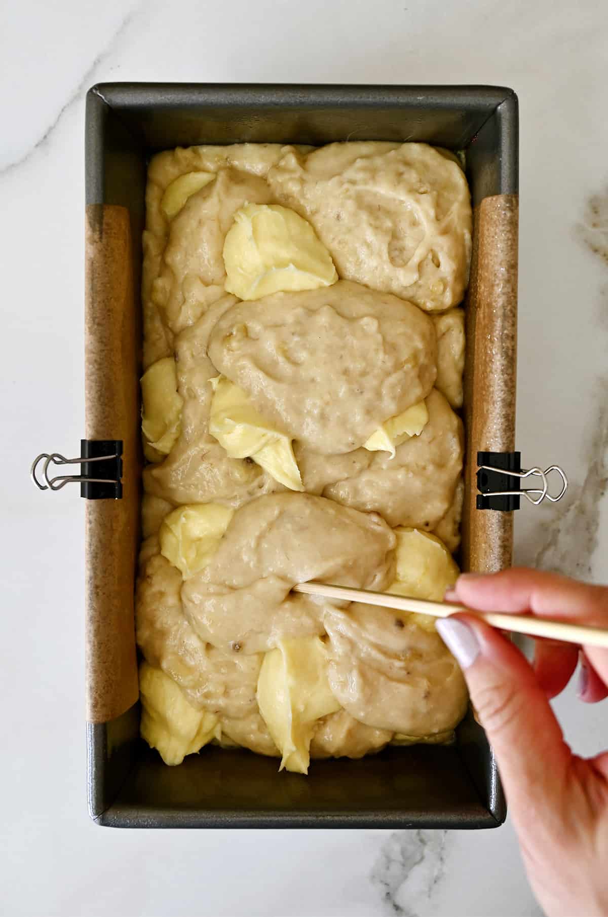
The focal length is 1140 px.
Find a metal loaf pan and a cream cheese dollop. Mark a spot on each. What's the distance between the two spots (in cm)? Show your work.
Metal loaf pan: pixel (118, 419), depth ≈ 36.5 cm
Cream cheese dollop: pixel (251, 434), depth ≈ 36.9 cm
Difference across the image ≈ 4.3 cm
Depth difference = 36.9 - 36.5 = 0.4 cm
Straight-line distance = √(difference across the image² + depth difference²) = √(4.3² + 0.4²) = 4.3 cm
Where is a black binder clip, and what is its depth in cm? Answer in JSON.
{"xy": [91, 469], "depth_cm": 36.0}
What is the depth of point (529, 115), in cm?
41.5
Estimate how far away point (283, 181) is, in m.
0.38
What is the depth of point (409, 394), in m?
0.37
